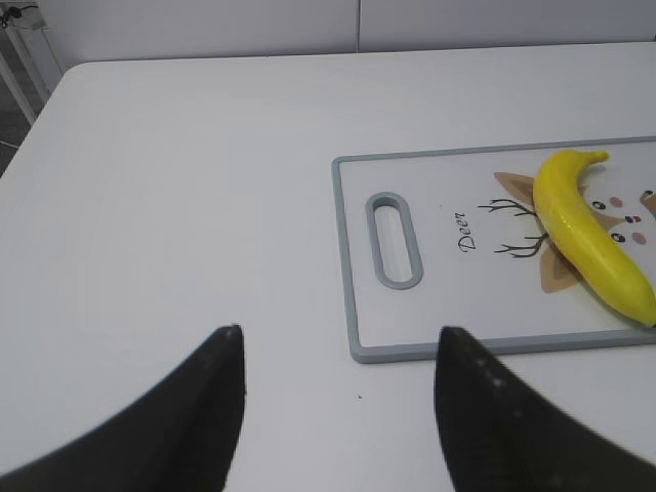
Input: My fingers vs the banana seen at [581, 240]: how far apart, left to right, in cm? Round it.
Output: 19 to the right
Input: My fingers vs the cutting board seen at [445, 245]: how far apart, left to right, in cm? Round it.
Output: 10 to the right
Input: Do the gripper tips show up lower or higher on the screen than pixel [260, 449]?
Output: higher
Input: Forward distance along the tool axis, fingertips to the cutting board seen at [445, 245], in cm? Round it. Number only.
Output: 31
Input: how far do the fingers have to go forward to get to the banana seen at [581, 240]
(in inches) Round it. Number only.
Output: 11
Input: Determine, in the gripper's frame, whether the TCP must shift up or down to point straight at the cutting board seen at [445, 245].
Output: down
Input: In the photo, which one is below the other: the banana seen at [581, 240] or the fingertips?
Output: the fingertips
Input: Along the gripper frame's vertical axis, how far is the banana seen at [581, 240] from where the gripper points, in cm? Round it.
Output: 8 down
